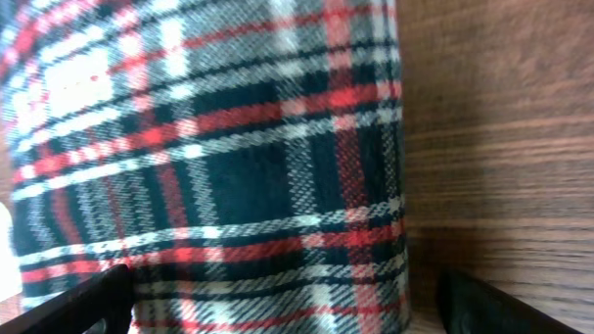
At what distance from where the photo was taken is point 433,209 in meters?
0.102

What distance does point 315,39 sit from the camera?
0.235ft

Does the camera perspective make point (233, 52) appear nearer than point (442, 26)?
Yes

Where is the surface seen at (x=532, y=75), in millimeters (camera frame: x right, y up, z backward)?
(66, 26, -89)

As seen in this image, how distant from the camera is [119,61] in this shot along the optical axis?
3.21 inches

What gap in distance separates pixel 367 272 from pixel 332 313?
0.047 ft

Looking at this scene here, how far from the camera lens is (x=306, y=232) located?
7.9 centimetres

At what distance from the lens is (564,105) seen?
86 millimetres

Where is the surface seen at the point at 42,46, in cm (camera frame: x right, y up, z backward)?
(-7.5, 3.5, -9.1)

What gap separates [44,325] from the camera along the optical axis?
2.35 inches

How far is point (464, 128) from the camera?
9.7 cm

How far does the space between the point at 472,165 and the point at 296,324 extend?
69 mm

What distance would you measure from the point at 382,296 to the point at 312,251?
0.068 ft

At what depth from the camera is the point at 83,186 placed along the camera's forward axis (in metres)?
0.093

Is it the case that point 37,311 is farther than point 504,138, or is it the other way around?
point 504,138

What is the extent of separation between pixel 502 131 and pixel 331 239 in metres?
0.060

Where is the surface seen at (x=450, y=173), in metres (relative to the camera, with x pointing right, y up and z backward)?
(0.048, -0.002, -0.099)

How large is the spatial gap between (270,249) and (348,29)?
0.055 metres

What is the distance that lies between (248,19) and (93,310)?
77 mm

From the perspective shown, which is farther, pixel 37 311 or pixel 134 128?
pixel 134 128

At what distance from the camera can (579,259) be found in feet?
0.287
